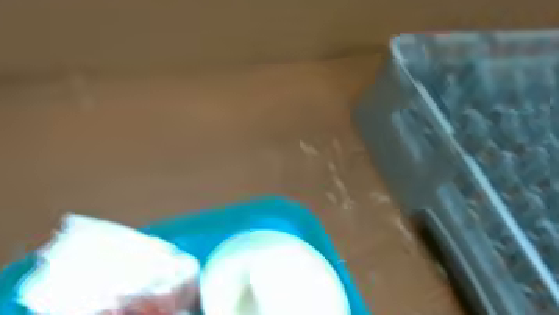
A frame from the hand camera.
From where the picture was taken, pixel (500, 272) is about 47 centimetres away.
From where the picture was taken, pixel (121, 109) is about 54 centimetres away.
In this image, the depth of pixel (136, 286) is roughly 37 centimetres.
